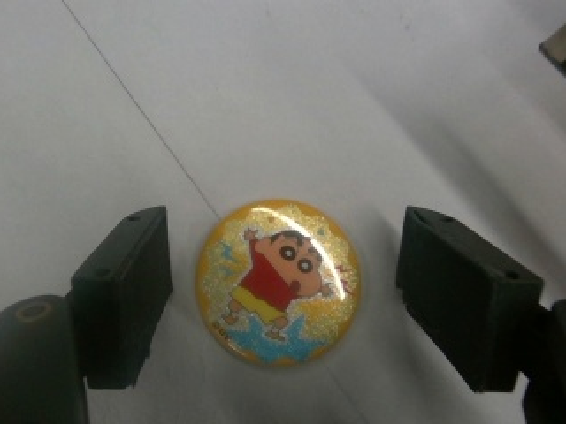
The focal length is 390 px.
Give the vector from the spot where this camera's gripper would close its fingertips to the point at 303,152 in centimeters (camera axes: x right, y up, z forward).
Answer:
(0.7, 2.4, 0.4)

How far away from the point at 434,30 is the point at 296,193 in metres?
0.072

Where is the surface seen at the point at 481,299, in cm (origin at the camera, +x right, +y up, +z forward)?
(3.3, -1.5, 6.8)

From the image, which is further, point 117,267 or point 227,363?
point 227,363

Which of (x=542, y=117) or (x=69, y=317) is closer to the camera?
(x=69, y=317)

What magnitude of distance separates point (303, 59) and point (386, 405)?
4.08 inches

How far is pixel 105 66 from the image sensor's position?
0.389ft

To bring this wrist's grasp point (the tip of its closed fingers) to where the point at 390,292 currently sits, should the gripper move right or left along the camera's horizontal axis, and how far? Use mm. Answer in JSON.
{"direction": "right", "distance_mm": 30}

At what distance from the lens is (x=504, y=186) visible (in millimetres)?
118

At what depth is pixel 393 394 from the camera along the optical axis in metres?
0.102

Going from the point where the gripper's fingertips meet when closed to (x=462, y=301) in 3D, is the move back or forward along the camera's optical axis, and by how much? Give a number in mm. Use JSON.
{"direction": "back", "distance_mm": 40}

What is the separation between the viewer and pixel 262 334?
98 mm

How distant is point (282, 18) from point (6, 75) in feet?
0.300

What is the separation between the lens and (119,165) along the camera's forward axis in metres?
0.111

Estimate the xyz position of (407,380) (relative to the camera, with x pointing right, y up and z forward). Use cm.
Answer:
(3.2, -4.4, 10.3)

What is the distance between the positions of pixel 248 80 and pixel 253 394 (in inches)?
3.61

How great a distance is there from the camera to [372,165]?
0.117m

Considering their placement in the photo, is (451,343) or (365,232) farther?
(365,232)

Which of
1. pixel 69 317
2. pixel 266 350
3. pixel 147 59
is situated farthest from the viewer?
pixel 147 59

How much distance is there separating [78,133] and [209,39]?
5.1cm

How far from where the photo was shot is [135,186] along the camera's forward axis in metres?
0.110

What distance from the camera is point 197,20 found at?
0.409 ft

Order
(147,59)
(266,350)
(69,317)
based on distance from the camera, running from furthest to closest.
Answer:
(147,59)
(266,350)
(69,317)

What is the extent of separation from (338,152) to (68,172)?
8.1cm

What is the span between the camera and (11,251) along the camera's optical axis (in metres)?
0.103

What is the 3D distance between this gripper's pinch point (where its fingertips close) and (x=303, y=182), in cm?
1.6

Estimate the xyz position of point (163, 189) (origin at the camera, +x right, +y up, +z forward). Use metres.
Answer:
(-0.035, 0.007, 0.111)
